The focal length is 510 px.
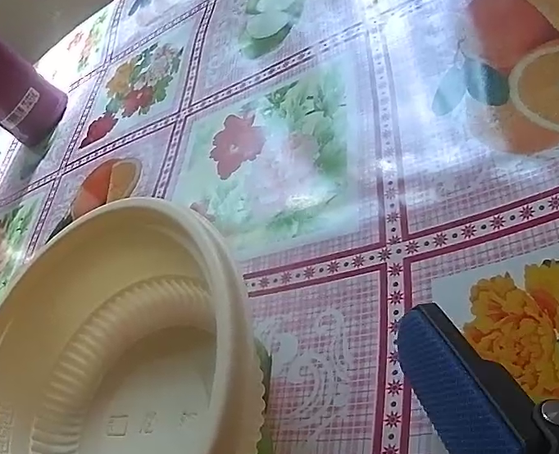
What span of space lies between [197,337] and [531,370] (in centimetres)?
11.7

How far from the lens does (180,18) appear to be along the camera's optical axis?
0.363 m

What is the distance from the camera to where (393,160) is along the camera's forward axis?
0.178 meters

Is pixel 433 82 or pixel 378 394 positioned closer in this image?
pixel 378 394

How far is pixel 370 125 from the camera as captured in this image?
0.634 ft

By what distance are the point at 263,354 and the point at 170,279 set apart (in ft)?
0.153

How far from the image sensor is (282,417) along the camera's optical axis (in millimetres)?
151

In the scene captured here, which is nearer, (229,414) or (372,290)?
(229,414)

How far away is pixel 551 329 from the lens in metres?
0.118

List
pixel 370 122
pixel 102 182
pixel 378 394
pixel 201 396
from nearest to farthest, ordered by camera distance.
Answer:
pixel 378 394 → pixel 201 396 → pixel 370 122 → pixel 102 182

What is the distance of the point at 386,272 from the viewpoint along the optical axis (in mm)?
158

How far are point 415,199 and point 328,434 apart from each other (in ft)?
0.259

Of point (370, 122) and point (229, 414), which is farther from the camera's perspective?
point (370, 122)

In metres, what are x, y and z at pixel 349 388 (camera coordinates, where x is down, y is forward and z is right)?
(0.048, 0.144, 0.022)

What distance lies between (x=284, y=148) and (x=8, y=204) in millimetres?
279

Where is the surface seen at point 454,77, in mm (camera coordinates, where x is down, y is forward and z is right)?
(-54, 179, 68)

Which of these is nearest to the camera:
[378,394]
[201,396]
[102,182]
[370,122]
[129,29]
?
[378,394]

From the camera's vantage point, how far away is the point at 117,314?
0.662ft

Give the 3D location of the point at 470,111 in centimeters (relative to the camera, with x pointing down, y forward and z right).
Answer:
(-3.8, 16.7, 6.9)

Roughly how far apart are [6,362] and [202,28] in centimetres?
25.0

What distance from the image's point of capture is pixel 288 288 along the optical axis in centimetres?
17.7

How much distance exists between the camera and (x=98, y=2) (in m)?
1.118

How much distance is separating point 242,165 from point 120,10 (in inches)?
12.14
